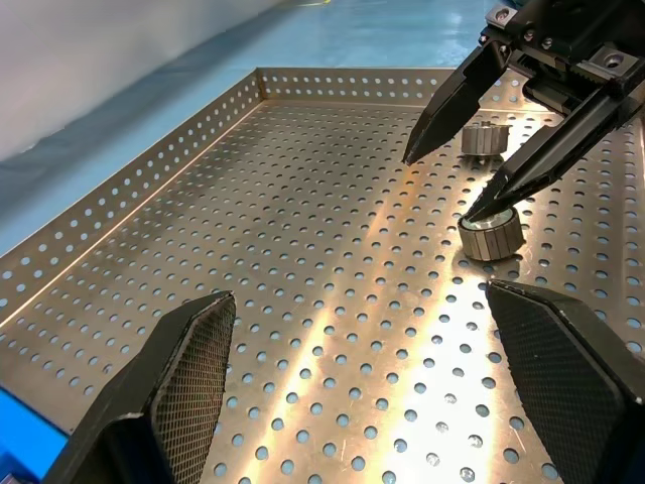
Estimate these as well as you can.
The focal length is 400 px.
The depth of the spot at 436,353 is 21.6 cm.
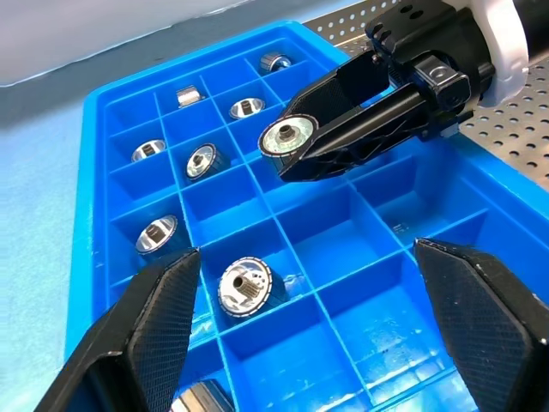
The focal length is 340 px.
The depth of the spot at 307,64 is 32.0 cm.
